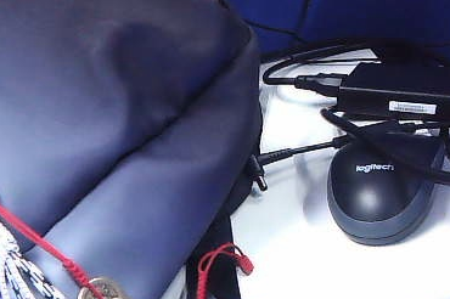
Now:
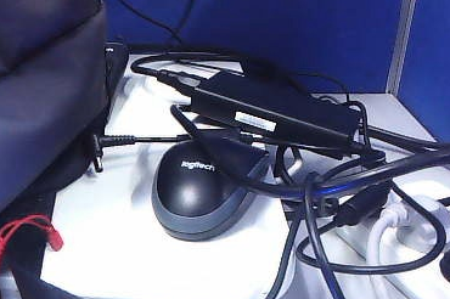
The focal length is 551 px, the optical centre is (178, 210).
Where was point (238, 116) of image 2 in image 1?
[392, 105]
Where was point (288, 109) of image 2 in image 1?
[445, 88]
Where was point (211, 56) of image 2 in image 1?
[337, 49]
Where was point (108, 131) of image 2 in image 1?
[263, 149]
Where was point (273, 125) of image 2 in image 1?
[433, 108]
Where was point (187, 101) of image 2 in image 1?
[333, 101]
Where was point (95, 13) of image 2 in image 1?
[247, 42]
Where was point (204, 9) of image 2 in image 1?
[322, 4]
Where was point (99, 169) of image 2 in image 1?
[263, 188]
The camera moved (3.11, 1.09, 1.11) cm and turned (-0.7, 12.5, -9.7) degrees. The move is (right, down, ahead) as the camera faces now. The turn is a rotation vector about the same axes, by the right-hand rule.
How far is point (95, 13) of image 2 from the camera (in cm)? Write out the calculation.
Match in image 1: (247, 42)
Lens distortion: small
With the camera's turn undone = (247, 42) rotated by (0.7, -12.5, 9.7) degrees = (155, 40)
Shift in x = 155 - 95 = 60 px
Pixels from centre = 155 - 178 = -23 px
Depth = (focal length * move right - pixels from centre * move ahead) / shift = (551 * 3.11 - (-23) * 1.11) / 60 = (1713.61 - (-25.53)) / 60 = 1739.14 / 60 = 29.0 cm
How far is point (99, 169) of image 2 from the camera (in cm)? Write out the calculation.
Match in image 1: (263, 188)
Lens distortion: small
With the camera's turn undone = (263, 188) rotated by (0.7, -12.5, 9.7) degrees = (146, 186)
Shift in x = 146 - 99 = 47 px
Pixels from centre = 146 - 178 = -32 px
Depth = (focal length * move right - pixels from centre * move ahead) / shift = (551 * 3.11 - (-32) * 1.11) / 47 = (1713.61 - (-35.52)) / 47 = 1749.13 / 47 = 37.2 cm
